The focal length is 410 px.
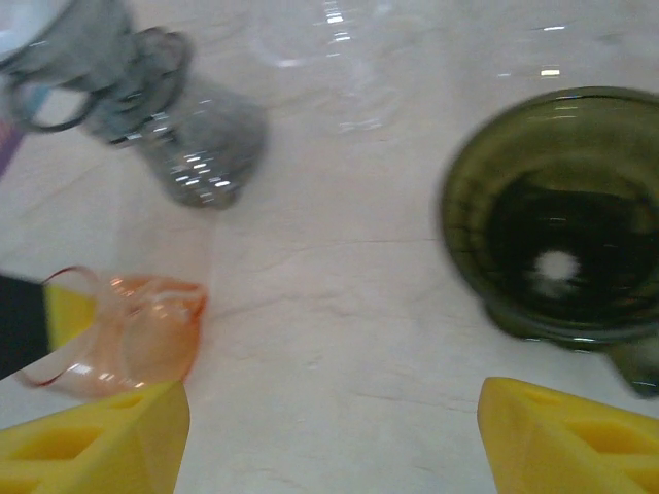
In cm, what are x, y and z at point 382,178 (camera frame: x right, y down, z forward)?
(4.1, -5.0, 28.9)

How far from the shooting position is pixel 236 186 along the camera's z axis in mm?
319

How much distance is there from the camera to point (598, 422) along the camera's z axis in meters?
0.07

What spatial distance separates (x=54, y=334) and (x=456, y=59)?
12.39 inches

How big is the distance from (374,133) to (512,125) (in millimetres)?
138

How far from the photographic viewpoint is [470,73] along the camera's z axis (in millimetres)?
290

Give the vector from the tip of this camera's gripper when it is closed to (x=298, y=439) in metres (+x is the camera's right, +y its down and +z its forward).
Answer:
(-0.018, 0.084, 0.157)

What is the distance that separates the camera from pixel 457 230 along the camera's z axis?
17.7 cm

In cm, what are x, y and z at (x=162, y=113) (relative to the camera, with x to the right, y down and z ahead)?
(-10.5, -8.7, 25.9)

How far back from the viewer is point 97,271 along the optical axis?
38.1 cm

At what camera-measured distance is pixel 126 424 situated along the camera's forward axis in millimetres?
70

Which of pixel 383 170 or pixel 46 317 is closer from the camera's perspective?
pixel 46 317

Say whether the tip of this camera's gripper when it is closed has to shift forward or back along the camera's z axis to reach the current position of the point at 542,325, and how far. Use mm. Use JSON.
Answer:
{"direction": "forward", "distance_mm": 54}

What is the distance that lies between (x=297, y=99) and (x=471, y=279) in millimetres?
251

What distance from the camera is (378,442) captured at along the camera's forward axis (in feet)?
0.76

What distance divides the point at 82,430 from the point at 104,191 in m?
0.41

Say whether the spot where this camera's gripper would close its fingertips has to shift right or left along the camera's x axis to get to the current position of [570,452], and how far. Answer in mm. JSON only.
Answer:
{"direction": "right", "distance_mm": 36}

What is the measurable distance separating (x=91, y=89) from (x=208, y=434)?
9.04 inches

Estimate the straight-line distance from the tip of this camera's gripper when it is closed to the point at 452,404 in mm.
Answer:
155

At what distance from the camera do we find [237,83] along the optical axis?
1.285 ft

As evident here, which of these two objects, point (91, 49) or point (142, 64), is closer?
point (91, 49)

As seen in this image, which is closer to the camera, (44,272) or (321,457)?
(321,457)

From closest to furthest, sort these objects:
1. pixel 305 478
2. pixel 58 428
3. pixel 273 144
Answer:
1. pixel 58 428
2. pixel 305 478
3. pixel 273 144

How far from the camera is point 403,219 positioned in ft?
0.89

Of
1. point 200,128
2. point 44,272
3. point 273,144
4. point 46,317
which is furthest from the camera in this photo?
point 44,272

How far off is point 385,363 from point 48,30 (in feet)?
0.82

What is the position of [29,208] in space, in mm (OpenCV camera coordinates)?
(-345, -47, 468)
